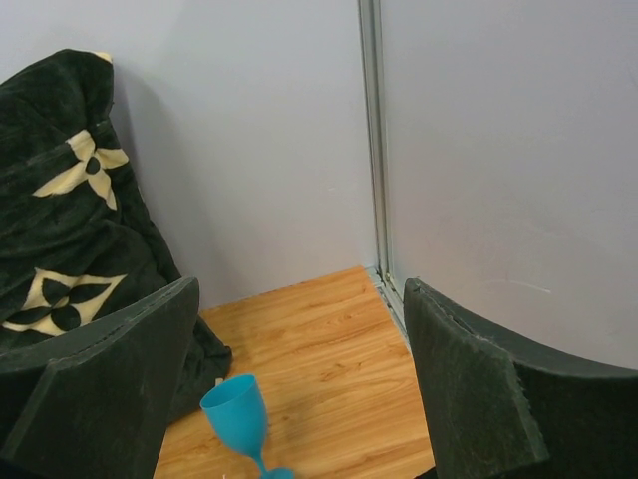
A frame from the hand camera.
Quick one: pixel [76, 242] or pixel [364, 101], which is farther out from the camera?
Answer:
pixel [364, 101]
How far is pixel [314, 44] located from pixel [113, 59] in centimetres?
Answer:
33.0 cm
What distance separates pixel [632, 194] from the camera in centimetres?
Answer:
28.8 cm
Can you tell if pixel [471, 323] is more than 6 cm away from the camera? (yes/no)
Answer:
yes
From where the camera sits, does pixel [314, 44] lie nearer than pixel [418, 266]? (yes/no)
Answer:
yes
Range to pixel [113, 59] in centimetres?
Answer:
61.3 cm
